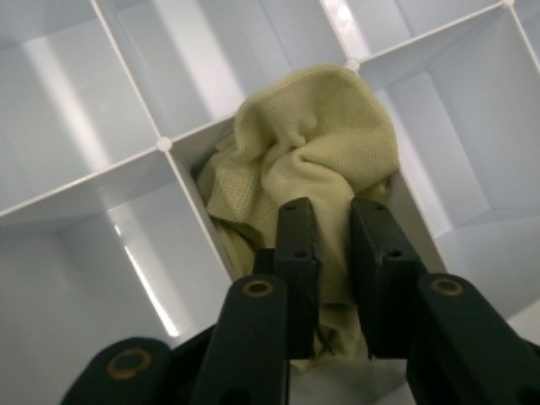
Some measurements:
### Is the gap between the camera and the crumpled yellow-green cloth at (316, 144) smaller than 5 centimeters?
no

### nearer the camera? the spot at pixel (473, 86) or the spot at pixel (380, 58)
Looks like the spot at pixel (380, 58).

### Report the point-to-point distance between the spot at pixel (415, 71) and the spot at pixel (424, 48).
I'd say 3.7 centimeters.

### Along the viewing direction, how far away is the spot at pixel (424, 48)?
That's 12.2 centimeters.

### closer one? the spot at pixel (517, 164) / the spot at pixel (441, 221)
The spot at pixel (517, 164) is in front.

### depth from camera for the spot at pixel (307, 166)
That's 9.1 centimeters.

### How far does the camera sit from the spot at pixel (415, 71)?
Roughly 15.7 centimeters from the viewpoint.

